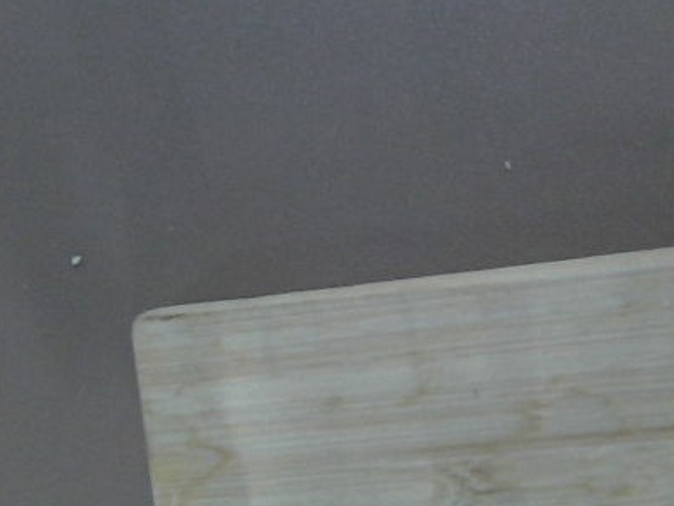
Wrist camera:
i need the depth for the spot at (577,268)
17.4 cm

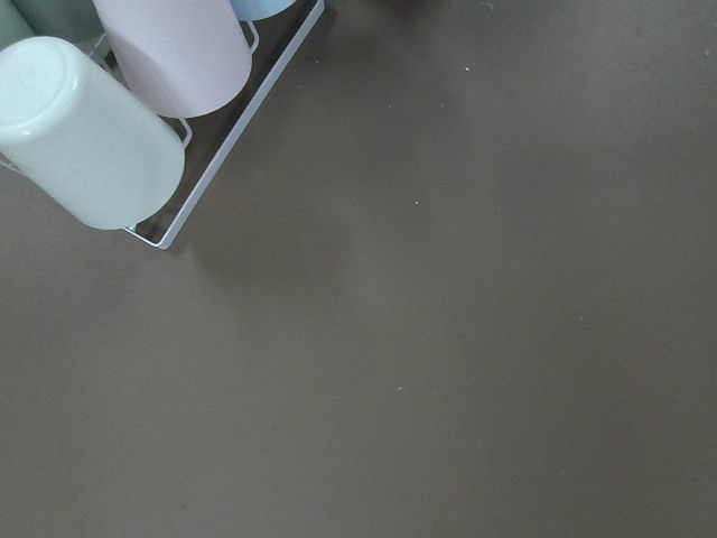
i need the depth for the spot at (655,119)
38.5 cm

